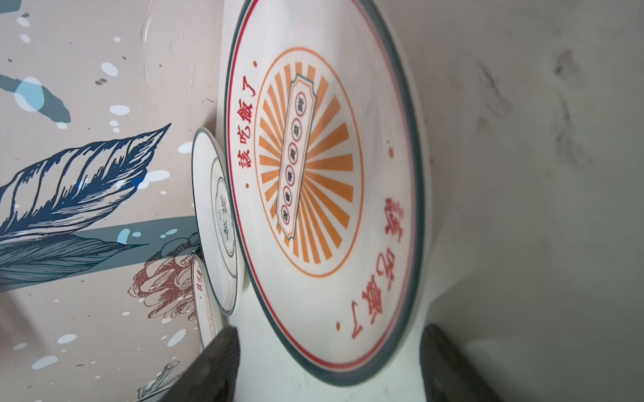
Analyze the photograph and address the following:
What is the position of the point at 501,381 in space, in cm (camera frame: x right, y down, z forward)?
(5.1, 4.8, 8.0)

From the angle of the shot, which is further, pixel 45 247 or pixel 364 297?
pixel 45 247

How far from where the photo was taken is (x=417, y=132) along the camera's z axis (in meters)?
0.07

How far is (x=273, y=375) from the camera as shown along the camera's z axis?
253mm

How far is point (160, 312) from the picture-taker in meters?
0.54

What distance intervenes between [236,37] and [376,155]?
0.12 meters

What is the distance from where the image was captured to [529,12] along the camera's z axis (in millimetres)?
59

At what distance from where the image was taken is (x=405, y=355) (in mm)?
111

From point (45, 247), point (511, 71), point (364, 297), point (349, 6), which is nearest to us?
point (511, 71)

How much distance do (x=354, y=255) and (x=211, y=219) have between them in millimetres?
281

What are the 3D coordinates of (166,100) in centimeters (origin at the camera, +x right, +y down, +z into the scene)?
(-15.9, -9.7, 28.4)

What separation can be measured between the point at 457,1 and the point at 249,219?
175 mm

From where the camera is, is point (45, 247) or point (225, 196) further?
point (45, 247)

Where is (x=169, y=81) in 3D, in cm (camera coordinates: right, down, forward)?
(-15.1, -11.2, 27.2)

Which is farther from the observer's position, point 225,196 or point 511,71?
point 225,196

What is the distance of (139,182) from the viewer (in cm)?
33.6

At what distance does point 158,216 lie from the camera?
384 mm

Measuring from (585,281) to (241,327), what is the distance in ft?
1.06

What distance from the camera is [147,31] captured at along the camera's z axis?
237 mm

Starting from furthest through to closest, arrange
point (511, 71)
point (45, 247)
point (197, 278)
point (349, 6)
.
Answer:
point (197, 278) > point (45, 247) > point (349, 6) > point (511, 71)

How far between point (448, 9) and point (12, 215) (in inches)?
16.86

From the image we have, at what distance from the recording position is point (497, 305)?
0.253ft

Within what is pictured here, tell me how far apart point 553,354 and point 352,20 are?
0.10 m
